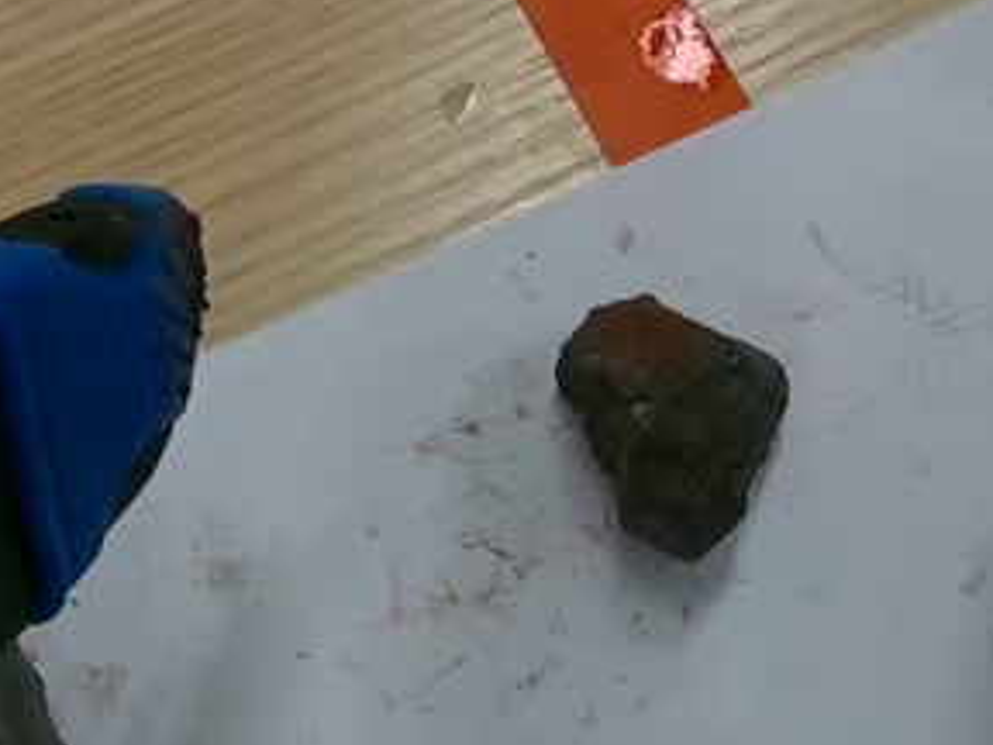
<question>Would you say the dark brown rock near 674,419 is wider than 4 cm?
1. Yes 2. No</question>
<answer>2</answer>
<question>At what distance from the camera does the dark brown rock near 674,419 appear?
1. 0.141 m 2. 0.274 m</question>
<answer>1</answer>
